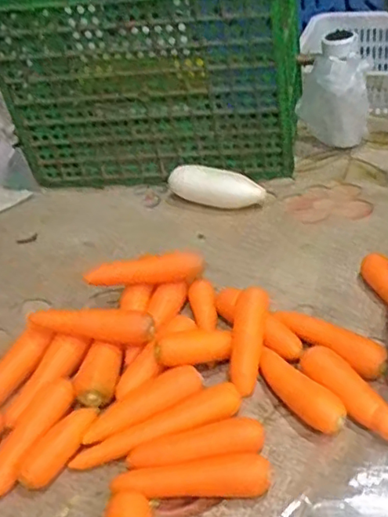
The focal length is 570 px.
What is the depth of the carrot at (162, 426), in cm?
60.3
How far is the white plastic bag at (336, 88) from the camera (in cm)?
99.9
